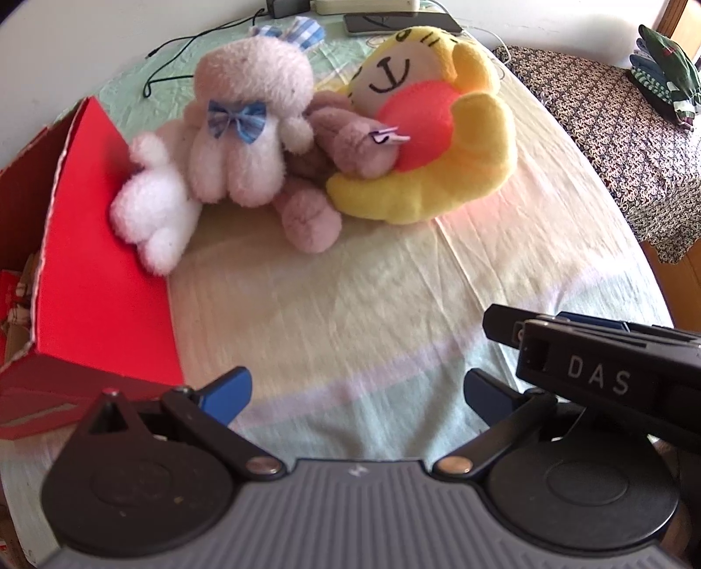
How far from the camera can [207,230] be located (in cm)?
24.1

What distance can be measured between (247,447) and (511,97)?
0.394 meters

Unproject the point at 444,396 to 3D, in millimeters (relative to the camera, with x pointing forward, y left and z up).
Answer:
(193, -51, -66)

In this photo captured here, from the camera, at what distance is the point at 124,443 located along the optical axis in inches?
2.18

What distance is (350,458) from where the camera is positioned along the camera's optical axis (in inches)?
7.19

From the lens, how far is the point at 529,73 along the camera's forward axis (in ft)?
1.655

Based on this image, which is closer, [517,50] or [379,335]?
[379,335]

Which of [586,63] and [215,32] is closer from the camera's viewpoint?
[215,32]

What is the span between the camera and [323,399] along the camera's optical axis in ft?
0.642

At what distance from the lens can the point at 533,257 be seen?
0.225m

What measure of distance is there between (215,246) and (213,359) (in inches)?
3.46

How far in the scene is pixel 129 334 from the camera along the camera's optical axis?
6.06 inches

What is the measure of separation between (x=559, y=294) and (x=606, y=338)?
0.554 feet

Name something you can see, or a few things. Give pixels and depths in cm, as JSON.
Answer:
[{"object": "white fluffy toy", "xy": [151, 215], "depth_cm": 17.1}, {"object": "blue bow", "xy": [246, 131], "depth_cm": 17.5}, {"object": "pink belly", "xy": [438, 131], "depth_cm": 17.9}, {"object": "red box", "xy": [101, 272], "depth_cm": 14.1}, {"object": "mauve bear", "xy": [345, 145], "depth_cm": 17.4}]

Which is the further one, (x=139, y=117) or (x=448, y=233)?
(x=139, y=117)

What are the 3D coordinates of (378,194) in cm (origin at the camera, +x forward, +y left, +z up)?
(19.6, -1.0, 6.0)

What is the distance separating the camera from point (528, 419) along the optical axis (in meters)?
0.077

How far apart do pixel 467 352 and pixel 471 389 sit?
81 millimetres
